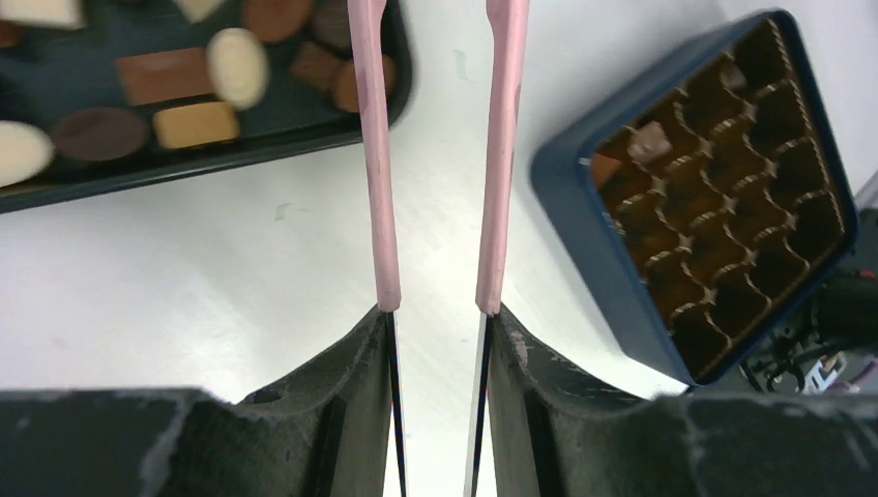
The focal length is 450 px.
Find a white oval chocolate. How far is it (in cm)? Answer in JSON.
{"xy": [236, 52], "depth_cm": 21.5}
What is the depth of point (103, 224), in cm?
21.7
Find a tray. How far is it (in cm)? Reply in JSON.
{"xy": [718, 223], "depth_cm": 29.4}
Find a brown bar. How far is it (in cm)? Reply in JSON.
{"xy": [163, 77], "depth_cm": 20.5}
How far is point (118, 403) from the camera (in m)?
0.03
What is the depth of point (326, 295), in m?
0.26
